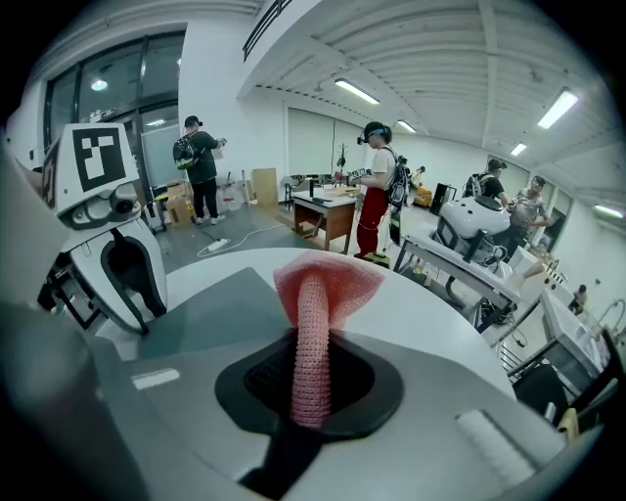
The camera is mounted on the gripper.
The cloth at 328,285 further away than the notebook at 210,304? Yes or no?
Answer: no
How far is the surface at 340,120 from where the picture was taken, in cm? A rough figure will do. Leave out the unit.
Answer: 371
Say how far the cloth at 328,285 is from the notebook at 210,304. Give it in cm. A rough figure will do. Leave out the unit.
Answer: 14
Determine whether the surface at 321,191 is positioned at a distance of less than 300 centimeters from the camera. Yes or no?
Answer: yes
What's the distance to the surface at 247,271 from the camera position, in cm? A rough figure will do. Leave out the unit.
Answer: 18
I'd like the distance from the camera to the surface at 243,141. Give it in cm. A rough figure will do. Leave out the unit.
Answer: 265
